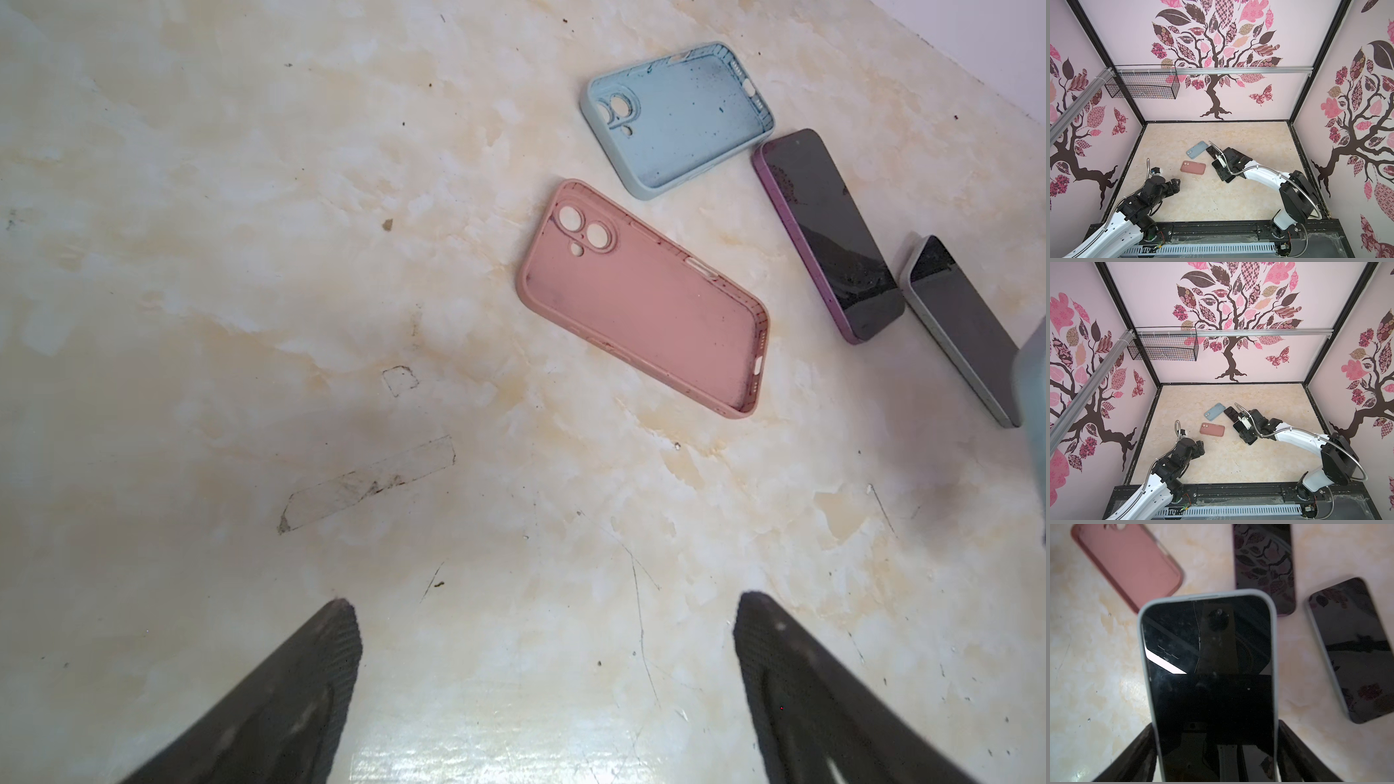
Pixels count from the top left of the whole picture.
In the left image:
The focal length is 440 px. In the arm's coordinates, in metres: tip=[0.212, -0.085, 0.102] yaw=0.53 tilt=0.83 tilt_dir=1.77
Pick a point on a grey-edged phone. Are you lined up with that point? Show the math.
Grey-edged phone: pixel (962, 326)
Where the gripper would land if lowered vertically: (463, 581)
Gap right in the image ≈ 0.378 m
Gap up in the image ≈ 0.153 m
Image right, in the arm's axes = (cos(yaw), sin(yaw)) = (cos(0.53), sin(0.53)) = (0.863, 0.506)
Image up, in the arm's axes = (-sin(yaw), cos(yaw)) = (-0.506, 0.863)
Move = gap right × image right + gap up × image up = 0.378 × (0.863, 0.506) + 0.153 × (-0.506, 0.863) = (0.249, 0.323) m
Target = tip + move = (0.212, -0.085) + (0.249, 0.323) = (0.461, 0.238) m
Distance to move = √(0.249² + 0.323²) = 0.408 m
Lined up (within 0.02 m)? 0.408 ≥ 0.02, so no
